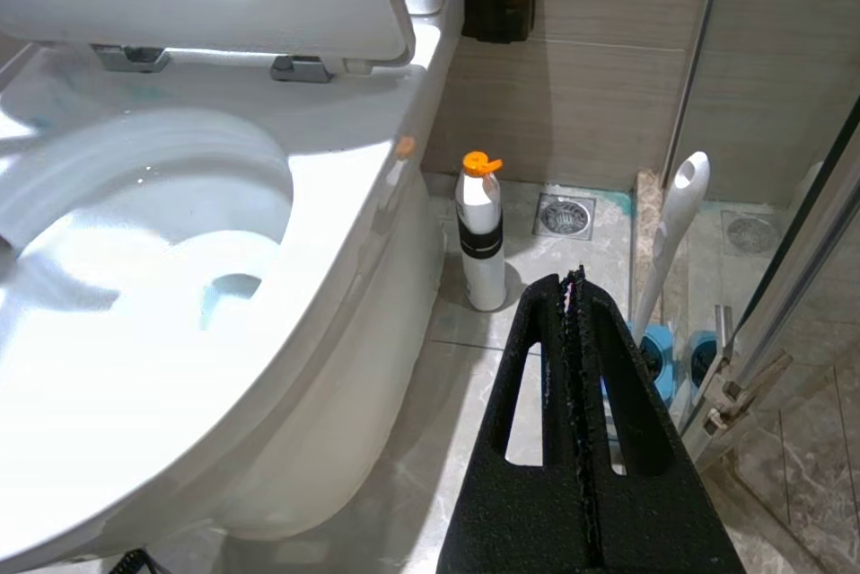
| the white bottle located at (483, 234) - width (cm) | 5.8 |
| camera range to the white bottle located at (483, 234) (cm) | 73.4 |
